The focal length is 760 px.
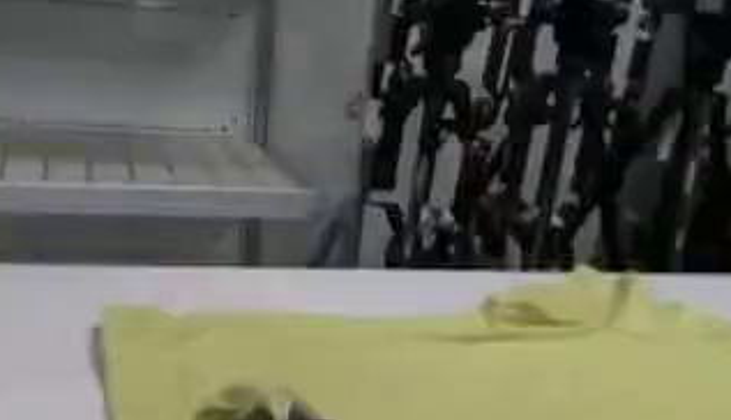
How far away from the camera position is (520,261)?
1384 millimetres

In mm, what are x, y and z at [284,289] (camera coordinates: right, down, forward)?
(-58, 56, 535)

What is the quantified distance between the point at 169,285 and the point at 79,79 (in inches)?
33.85

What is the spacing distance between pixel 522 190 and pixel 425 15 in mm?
373

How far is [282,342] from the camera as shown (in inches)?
17.56

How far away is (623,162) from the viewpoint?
1626 mm

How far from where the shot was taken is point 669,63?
1.556 metres

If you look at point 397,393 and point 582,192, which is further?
point 582,192

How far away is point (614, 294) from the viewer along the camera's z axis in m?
0.625

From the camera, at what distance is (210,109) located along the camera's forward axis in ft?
4.422

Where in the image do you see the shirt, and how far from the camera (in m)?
(579, 411), 0.430 m

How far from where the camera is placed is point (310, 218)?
1.046 meters

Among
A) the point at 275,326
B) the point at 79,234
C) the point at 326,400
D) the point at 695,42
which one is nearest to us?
the point at 326,400

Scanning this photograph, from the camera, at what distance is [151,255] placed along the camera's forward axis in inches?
52.98

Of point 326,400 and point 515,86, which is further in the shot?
point 515,86

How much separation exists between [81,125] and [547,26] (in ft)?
2.738

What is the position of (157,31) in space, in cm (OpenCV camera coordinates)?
(-35.5, -30.5, 127.2)

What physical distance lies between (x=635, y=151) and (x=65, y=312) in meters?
1.372
